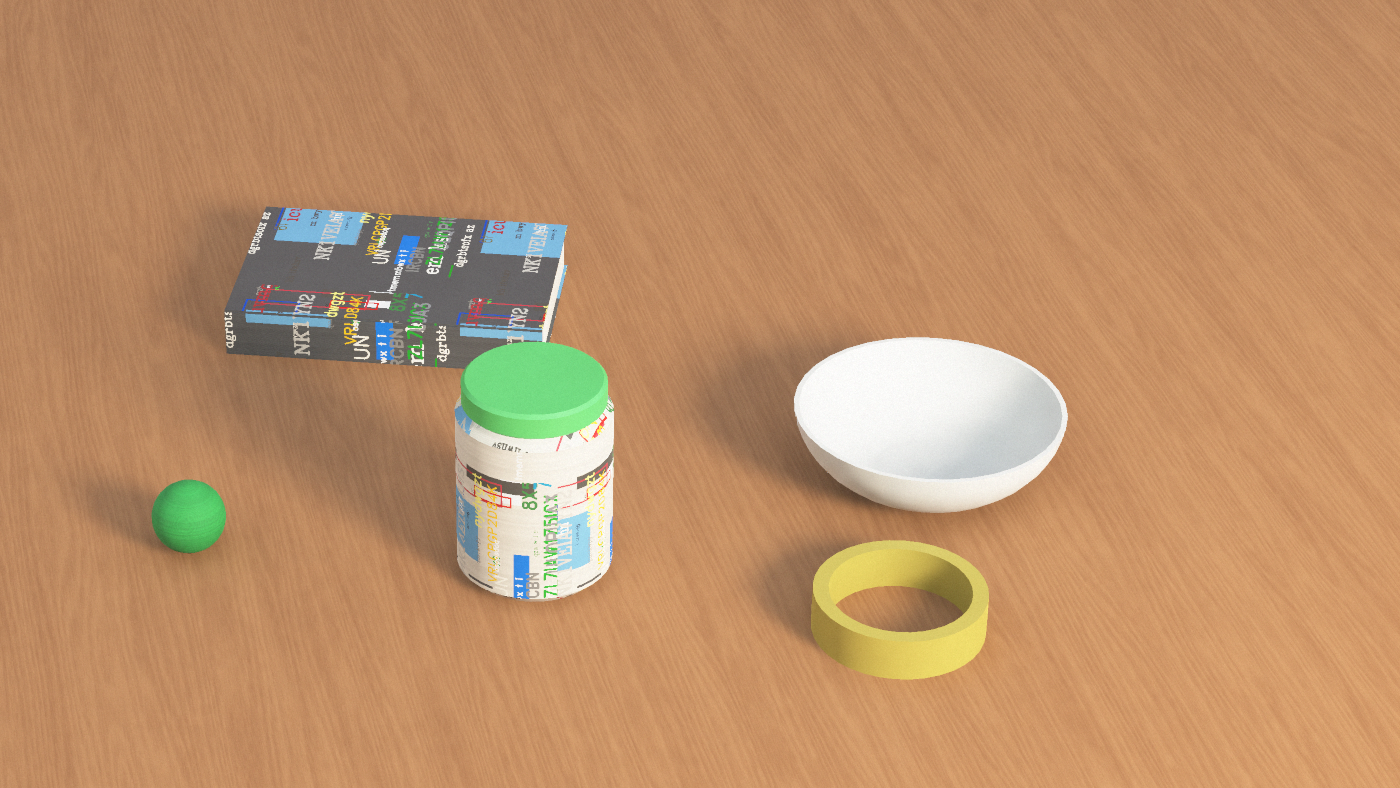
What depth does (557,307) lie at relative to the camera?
6.771 feet

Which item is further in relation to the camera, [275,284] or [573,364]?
[275,284]

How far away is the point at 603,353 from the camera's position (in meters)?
2.02

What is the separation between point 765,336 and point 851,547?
263 mm

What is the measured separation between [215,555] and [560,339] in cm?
29.5

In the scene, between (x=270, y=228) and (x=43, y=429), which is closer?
(x=43, y=429)

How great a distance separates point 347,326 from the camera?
1.99 meters

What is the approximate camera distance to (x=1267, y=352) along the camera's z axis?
204.0 centimetres

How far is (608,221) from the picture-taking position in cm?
215.9

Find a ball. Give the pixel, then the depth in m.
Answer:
(188, 516), 1.807 m

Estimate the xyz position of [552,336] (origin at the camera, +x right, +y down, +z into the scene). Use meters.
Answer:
(-0.089, -0.035, 2.036)

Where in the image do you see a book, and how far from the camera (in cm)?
[393,287], 202.2 cm

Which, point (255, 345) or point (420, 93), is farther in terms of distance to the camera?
point (420, 93)

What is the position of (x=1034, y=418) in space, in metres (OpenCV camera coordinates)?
(0.190, 0.014, 1.922)

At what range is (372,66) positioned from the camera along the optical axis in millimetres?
2339

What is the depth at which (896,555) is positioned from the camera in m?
1.81

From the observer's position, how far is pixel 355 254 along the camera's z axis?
2.06 meters

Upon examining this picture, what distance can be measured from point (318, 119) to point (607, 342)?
13.66 inches

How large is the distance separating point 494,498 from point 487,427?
40mm
